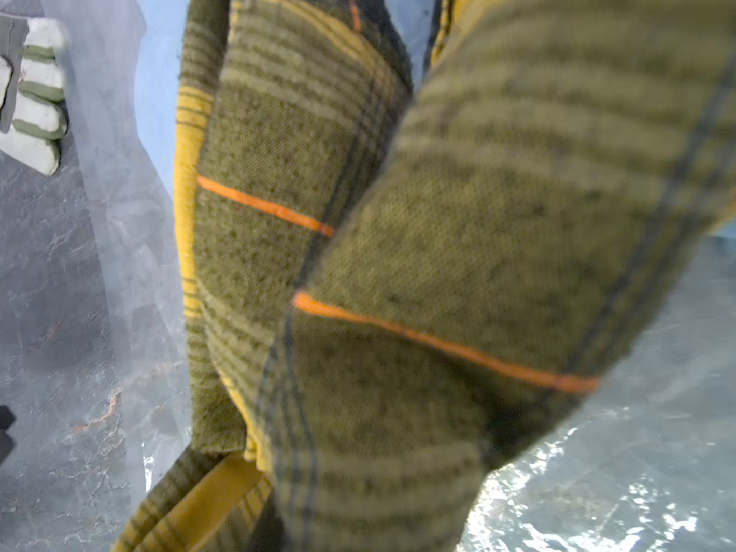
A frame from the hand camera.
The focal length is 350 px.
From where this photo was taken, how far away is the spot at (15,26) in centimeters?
~33.3 cm
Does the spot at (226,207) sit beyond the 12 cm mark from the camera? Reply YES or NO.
NO
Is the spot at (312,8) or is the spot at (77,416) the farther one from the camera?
the spot at (77,416)
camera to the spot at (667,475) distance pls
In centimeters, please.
~19.2 cm
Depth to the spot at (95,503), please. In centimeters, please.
~31.1 cm
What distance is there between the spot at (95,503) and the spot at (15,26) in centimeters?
~47.2 cm
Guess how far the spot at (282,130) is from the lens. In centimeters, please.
~7.1 cm
